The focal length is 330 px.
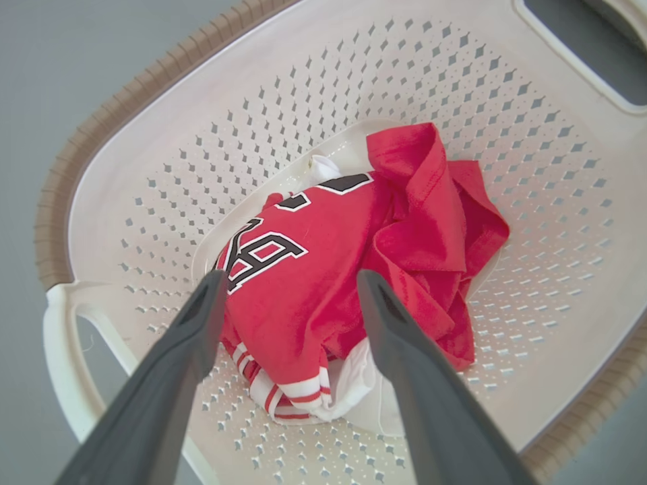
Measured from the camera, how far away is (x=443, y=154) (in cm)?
25.3

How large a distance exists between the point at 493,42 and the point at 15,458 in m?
0.50

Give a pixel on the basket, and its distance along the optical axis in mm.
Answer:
(475,101), 254 mm

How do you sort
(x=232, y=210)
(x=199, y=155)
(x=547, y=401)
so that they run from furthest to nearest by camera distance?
(x=232, y=210) > (x=199, y=155) > (x=547, y=401)

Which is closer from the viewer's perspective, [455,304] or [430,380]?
[430,380]

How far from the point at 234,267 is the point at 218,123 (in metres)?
0.10

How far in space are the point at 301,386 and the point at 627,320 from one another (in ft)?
0.55

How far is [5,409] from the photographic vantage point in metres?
0.25

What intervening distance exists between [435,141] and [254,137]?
0.14 meters

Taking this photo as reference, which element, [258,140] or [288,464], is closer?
[288,464]

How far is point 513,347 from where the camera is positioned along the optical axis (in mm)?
199

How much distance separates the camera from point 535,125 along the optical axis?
0.23 metres

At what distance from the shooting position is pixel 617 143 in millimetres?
198

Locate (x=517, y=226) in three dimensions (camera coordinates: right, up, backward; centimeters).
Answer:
(16.0, 1.3, -27.8)

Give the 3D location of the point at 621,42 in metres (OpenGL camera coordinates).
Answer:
(0.316, 0.213, -0.351)

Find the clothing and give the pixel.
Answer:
[333, 262]

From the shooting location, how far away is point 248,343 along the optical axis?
214 mm

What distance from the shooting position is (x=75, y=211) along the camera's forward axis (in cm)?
14.1

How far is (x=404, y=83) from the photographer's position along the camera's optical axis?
0.877 ft
